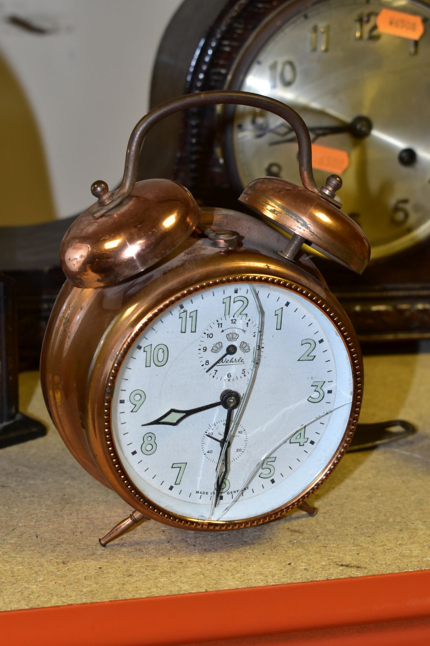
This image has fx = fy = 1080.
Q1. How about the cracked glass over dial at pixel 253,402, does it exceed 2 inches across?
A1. Yes.

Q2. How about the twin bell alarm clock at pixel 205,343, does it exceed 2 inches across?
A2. Yes.

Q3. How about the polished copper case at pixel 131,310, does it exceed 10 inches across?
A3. No.

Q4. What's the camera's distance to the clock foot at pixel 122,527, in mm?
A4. 433 millimeters, roughly.

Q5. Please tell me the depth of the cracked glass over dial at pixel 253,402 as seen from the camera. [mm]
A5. It's roughly 427 millimeters from the lens.

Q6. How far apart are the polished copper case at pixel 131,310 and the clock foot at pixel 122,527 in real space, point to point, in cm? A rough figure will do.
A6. Roughly 9 centimeters.

